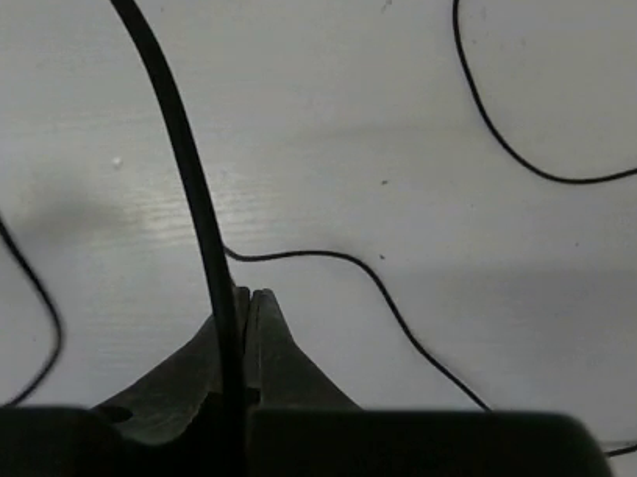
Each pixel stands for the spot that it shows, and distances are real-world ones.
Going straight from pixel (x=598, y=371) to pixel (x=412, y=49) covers 175 millimetres.
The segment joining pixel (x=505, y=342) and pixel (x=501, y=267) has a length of 36 millimetres.
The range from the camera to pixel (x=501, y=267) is 297 millimetres.
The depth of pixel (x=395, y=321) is 300 millimetres.
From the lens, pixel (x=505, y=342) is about 297 millimetres away.
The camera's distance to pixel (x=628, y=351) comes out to 294 millimetres.
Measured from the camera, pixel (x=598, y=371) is 295 millimetres away.
